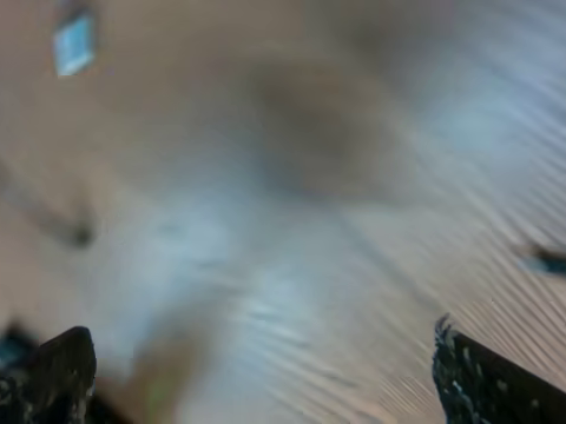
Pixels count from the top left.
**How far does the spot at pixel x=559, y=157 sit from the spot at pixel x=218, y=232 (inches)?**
8.2 in

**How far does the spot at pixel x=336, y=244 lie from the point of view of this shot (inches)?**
10.1 in

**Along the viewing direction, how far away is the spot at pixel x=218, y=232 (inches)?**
10.7 in

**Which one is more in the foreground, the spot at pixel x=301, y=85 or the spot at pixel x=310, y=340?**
the spot at pixel x=301, y=85

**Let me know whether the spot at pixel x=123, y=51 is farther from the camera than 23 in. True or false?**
false

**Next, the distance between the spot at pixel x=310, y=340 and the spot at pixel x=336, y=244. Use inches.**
3.2 in

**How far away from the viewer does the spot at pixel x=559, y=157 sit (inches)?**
8.4 in

